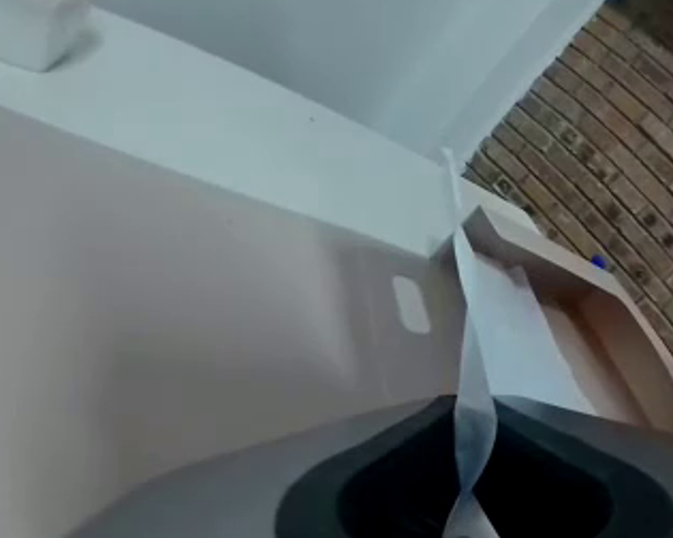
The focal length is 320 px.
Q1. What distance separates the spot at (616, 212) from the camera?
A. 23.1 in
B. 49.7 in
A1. A

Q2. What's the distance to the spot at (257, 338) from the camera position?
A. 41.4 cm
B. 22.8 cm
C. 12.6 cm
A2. C

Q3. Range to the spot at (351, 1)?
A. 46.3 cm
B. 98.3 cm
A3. A

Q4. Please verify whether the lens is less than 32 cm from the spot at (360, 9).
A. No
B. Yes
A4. A

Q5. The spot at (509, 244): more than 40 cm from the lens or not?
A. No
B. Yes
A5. A

